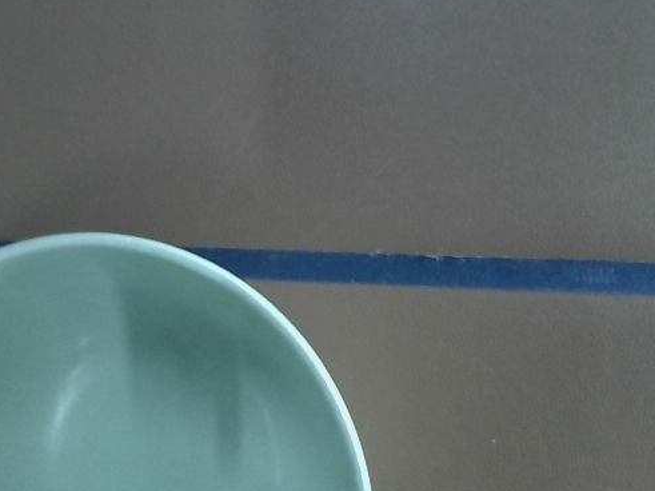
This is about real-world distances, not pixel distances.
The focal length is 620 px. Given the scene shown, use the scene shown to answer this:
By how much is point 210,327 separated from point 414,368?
2.50 inches

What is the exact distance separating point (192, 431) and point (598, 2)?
182 mm

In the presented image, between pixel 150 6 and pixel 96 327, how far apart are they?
10.7cm

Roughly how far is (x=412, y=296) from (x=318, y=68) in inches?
3.11

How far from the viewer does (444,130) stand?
0.633 ft

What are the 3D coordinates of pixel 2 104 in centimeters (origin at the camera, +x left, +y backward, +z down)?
(11.0, -21.0, -4.8)

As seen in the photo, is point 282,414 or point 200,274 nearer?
point 200,274

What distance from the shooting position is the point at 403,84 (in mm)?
195

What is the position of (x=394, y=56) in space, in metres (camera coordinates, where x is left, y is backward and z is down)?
(-0.021, -0.196, -0.060)

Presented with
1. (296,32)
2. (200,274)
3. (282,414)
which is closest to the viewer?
(200,274)

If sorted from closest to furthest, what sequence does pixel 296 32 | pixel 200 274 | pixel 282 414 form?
pixel 200 274
pixel 282 414
pixel 296 32

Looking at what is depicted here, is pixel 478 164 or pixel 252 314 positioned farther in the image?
pixel 478 164

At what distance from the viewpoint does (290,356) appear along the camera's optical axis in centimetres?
16.0

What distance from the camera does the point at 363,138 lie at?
0.196 metres

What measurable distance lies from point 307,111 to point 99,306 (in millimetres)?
87

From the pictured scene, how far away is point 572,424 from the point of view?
0.184m

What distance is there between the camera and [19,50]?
0.689 ft

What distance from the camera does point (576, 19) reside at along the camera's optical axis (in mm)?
190

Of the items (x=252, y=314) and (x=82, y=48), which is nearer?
(x=252, y=314)

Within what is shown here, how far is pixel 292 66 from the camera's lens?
199 millimetres

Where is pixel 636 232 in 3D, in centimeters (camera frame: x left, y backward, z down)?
(-9.4, -18.5, -0.4)

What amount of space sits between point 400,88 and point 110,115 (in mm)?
96

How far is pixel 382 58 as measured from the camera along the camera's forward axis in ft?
0.644
